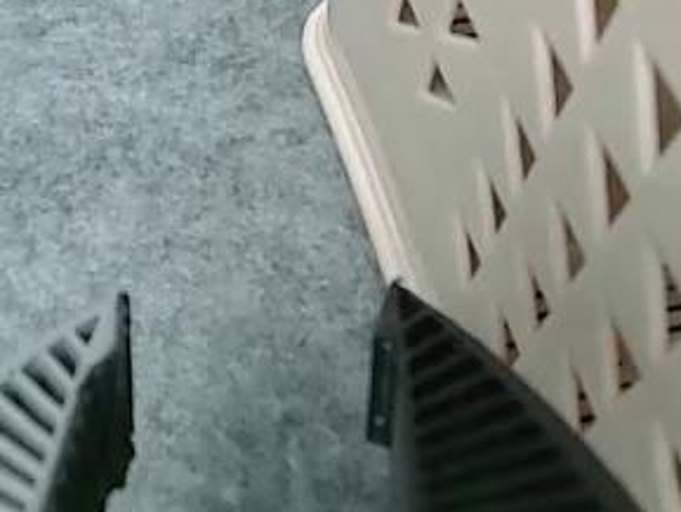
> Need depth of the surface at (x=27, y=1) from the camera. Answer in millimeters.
The depth is 199 millimeters.
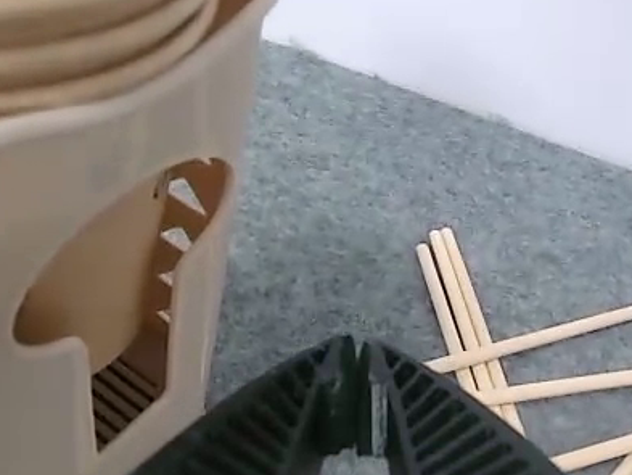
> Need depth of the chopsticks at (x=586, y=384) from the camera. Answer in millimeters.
The depth is 290 millimeters.
